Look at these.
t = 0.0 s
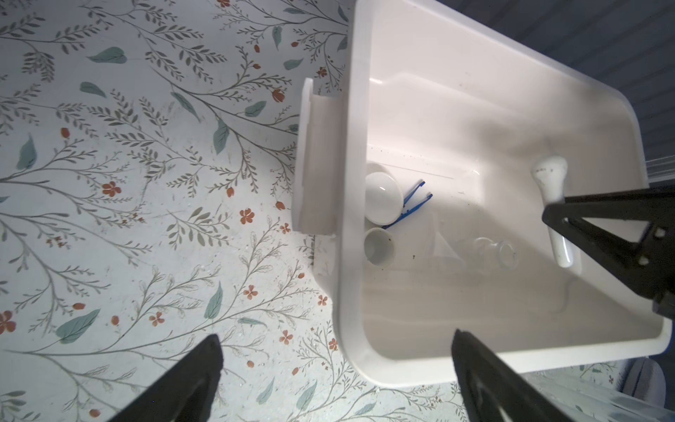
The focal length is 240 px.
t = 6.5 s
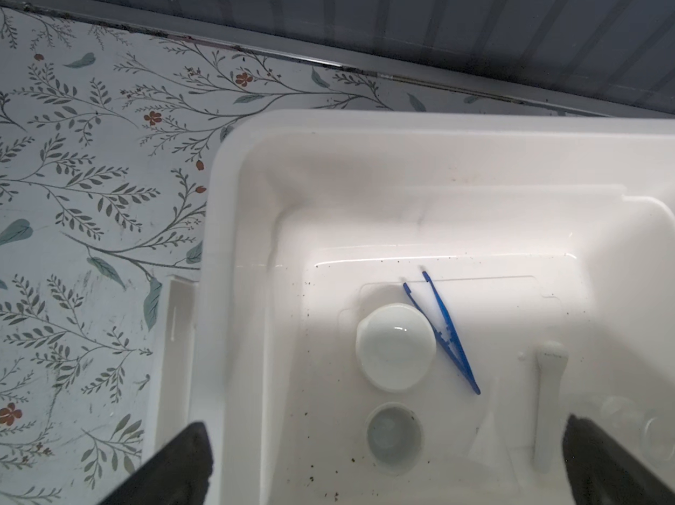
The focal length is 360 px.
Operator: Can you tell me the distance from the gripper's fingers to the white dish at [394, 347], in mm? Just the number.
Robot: 205
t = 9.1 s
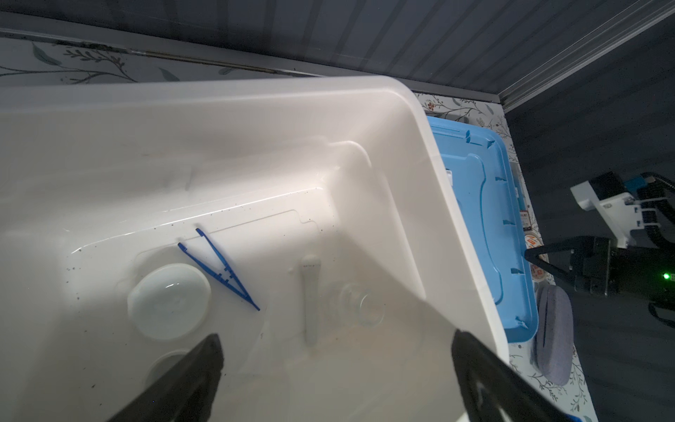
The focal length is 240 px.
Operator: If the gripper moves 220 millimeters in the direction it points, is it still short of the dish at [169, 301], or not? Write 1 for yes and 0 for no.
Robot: 0
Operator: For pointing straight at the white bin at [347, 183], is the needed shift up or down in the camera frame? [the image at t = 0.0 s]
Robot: up
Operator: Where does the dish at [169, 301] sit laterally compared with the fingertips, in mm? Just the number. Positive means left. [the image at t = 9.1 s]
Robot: +157
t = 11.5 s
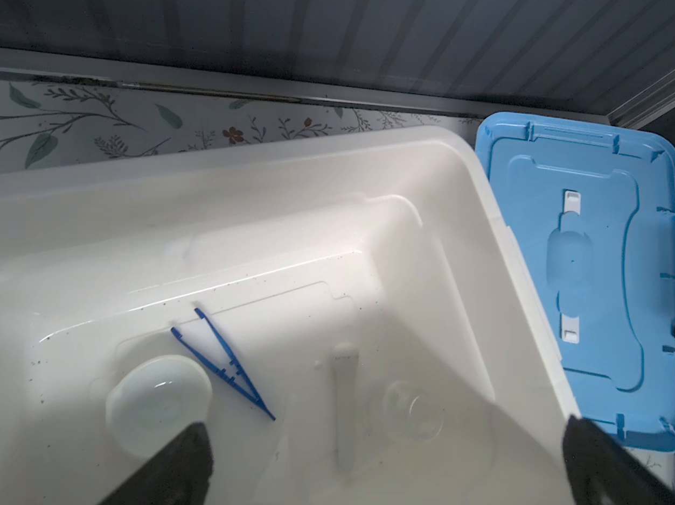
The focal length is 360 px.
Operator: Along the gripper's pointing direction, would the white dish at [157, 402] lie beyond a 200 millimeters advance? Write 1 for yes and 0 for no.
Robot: 0
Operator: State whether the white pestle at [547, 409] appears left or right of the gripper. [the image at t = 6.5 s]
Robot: right
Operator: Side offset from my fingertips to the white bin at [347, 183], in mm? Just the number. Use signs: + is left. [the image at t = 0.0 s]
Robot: -7
